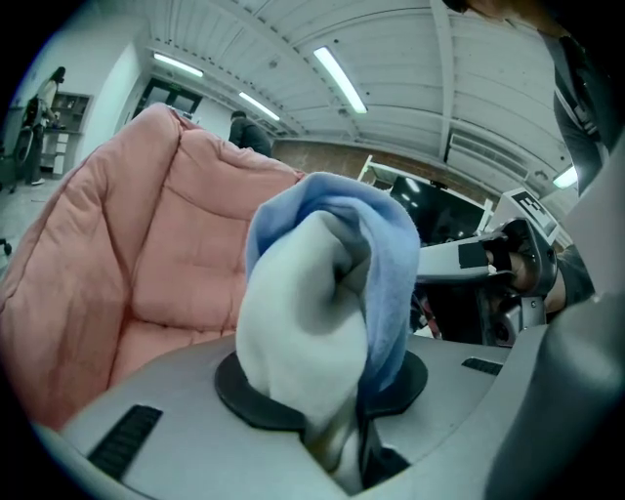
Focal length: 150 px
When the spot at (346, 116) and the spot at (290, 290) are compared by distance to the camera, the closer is the spot at (290, 290).
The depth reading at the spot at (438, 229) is 154 centimetres.
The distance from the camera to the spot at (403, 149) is 242 centimetres.
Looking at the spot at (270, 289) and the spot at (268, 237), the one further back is the spot at (268, 237).
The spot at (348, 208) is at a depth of 7 centimetres.
